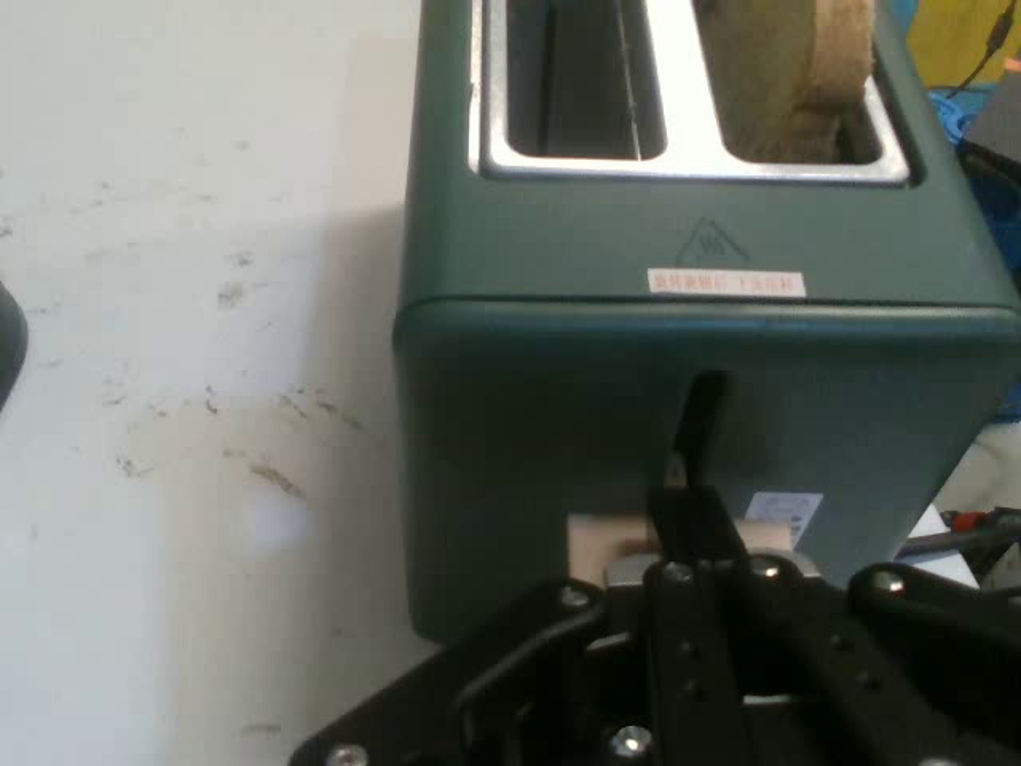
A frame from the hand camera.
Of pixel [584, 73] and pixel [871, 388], pixel [584, 73] is lower.
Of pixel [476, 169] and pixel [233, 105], pixel [233, 105] is lower.
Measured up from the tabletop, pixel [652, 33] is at 16 cm.
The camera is 29 cm above the tabletop.
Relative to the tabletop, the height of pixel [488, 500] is 9 cm.
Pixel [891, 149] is 16 cm above the tabletop.
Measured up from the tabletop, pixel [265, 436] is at 0 cm.
